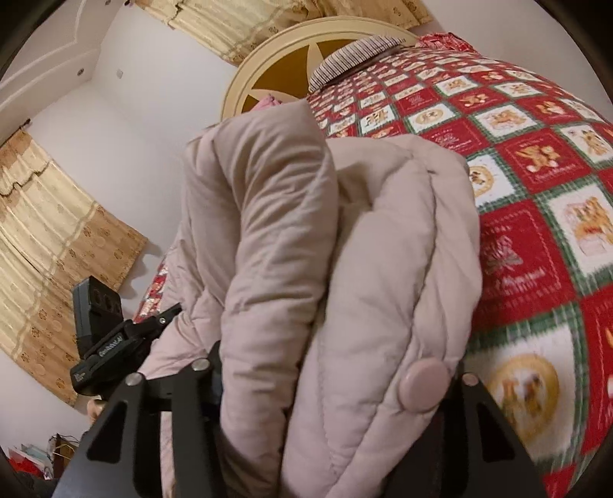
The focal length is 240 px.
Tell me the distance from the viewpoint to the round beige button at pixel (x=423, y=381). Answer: 4.9 centimeters.
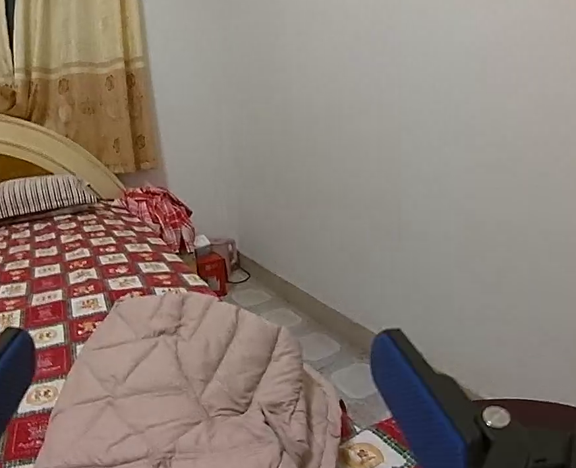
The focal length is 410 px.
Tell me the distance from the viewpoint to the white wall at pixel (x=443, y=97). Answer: 107.7 centimeters.
